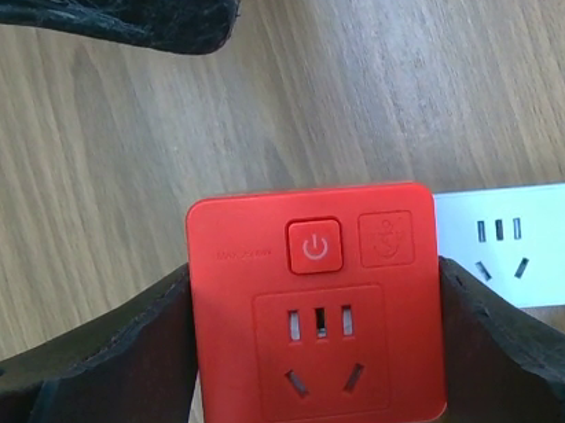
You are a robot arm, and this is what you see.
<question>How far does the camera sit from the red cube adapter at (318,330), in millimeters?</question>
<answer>129 mm</answer>
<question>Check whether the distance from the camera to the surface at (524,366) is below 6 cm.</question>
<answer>no</answer>
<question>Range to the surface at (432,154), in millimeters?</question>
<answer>217 mm</answer>
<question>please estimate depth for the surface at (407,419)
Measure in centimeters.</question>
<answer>13.0 cm</answer>
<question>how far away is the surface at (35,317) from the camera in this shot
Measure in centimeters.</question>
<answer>25.2 cm</answer>
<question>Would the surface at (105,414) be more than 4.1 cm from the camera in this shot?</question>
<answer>yes</answer>
